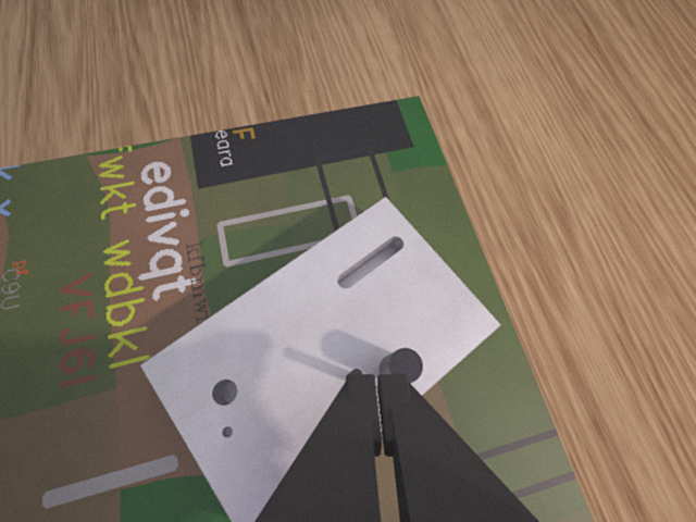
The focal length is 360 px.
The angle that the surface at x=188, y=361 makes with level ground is 0 deg.
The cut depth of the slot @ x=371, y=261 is 16 millimetres.
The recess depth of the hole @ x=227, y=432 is 6 millimetres.
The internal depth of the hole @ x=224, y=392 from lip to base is 17 millimetres.
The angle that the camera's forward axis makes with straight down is 20 deg.
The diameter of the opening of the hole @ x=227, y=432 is 4 millimetres.
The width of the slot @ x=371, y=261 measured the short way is 8 millimetres.
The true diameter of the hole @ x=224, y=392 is 11 millimetres.
